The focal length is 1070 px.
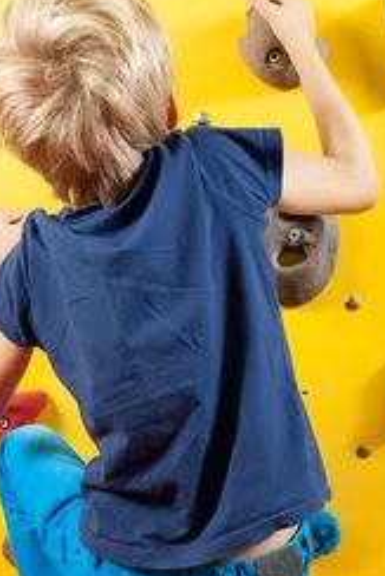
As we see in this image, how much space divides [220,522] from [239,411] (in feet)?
0.35

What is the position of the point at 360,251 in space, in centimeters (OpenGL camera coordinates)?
(19, 4, -129)

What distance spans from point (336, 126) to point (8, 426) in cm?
53

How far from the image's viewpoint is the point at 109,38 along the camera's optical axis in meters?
0.94

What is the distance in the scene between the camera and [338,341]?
1303 mm

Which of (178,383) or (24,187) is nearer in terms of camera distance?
(178,383)

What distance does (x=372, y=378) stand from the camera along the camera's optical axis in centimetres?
131

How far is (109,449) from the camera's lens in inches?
39.7

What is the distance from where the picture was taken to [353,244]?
1285 millimetres

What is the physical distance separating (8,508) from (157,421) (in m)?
0.33

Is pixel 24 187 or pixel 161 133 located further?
pixel 24 187

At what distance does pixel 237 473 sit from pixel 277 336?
14 centimetres

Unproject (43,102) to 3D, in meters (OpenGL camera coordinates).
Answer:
(-0.13, 0.16, -0.94)

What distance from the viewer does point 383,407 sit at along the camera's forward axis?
132 centimetres

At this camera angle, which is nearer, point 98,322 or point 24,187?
point 98,322

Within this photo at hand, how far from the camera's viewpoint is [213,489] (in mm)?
1011

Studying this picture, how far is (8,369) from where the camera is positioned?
109 centimetres

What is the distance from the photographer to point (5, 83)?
952 millimetres

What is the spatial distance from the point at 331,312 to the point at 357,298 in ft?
0.11

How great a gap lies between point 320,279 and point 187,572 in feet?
1.29

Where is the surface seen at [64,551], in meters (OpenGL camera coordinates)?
(-0.14, -0.29, -1.13)
